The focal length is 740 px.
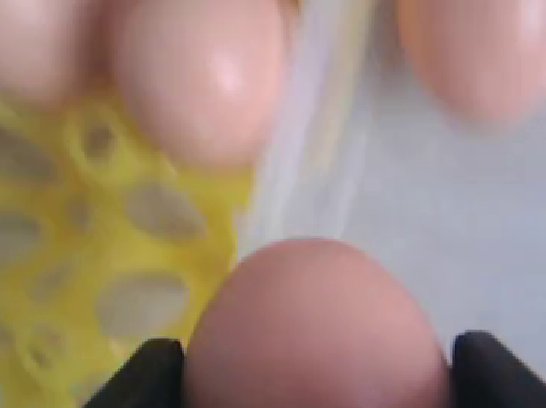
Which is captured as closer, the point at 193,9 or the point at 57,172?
the point at 193,9

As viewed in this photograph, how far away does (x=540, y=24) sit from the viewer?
0.147 metres

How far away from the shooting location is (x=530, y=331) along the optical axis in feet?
0.650

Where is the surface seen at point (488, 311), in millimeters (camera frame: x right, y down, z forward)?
(59, 30, 201)

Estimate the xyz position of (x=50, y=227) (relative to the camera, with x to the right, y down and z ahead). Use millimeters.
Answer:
(-59, 6, 201)

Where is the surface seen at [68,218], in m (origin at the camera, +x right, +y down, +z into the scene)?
(-0.054, 0.004, 0.199)

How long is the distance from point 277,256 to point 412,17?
3.18 inches

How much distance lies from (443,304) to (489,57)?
0.258 ft

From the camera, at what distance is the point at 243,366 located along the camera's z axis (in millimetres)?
100

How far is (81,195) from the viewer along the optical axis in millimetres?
195

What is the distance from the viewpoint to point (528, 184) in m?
0.200

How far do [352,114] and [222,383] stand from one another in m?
0.119

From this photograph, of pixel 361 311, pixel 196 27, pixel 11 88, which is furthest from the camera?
pixel 11 88

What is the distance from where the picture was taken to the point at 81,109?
179mm

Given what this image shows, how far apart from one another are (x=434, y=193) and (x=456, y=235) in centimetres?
1.3

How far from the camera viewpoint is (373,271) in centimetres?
11.2

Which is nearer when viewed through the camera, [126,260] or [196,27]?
[196,27]

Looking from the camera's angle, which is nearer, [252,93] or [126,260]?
[252,93]

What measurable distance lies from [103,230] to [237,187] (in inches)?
1.67

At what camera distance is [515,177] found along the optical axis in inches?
7.92

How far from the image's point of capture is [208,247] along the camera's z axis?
0.626 feet

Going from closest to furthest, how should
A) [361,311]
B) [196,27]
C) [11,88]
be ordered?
[361,311], [196,27], [11,88]
